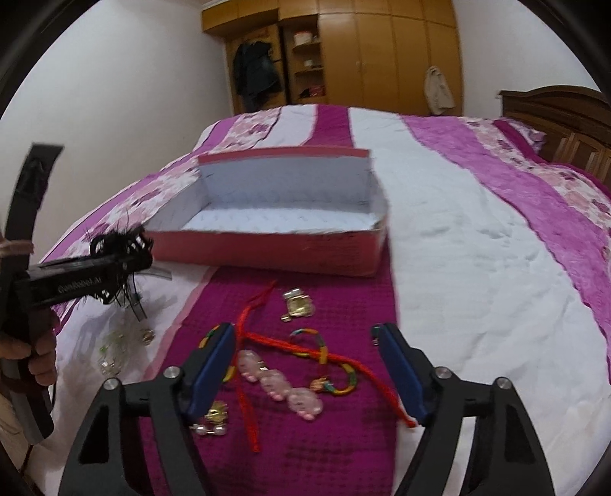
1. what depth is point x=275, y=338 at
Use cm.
16.6 cm
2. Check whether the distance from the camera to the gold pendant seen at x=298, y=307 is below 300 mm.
yes
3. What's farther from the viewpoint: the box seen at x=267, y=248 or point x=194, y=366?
the box seen at x=267, y=248
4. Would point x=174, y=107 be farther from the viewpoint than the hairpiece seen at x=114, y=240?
yes
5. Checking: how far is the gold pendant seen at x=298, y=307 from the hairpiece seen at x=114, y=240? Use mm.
170 mm
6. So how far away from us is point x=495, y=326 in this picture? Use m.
0.142 m
